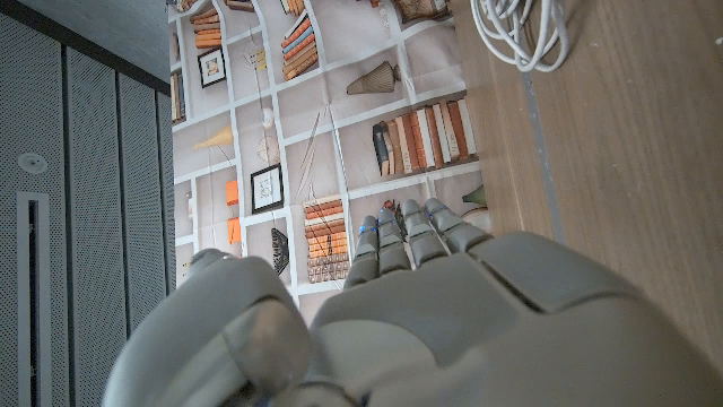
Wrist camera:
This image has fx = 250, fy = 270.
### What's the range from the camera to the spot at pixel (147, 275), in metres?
around 1.264 metres

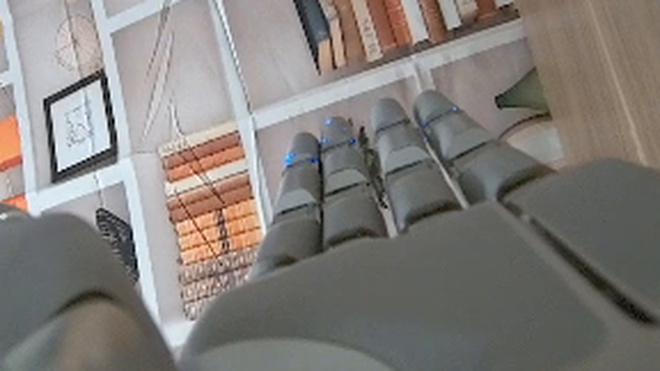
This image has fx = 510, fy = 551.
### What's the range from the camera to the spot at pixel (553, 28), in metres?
around 0.445 metres

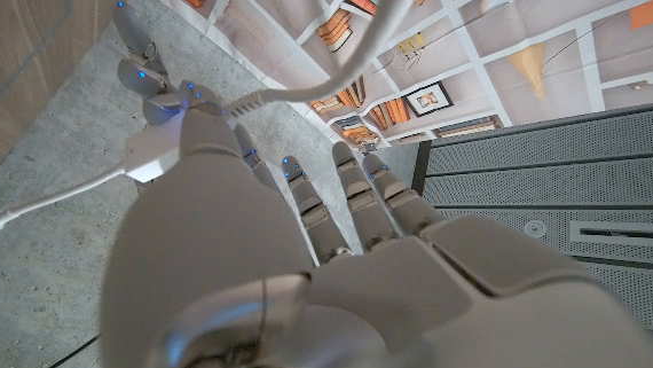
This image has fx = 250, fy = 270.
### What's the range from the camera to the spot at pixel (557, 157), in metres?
around 1.229 metres

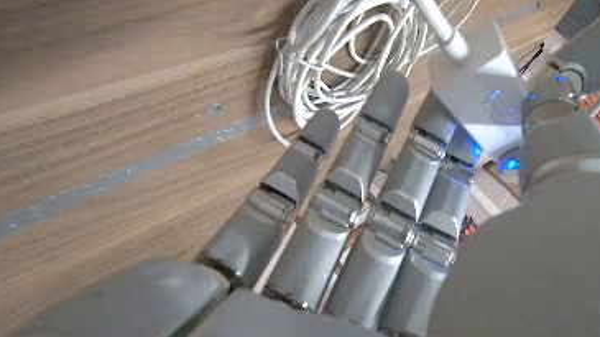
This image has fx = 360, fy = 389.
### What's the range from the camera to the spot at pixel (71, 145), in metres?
around 0.283 metres

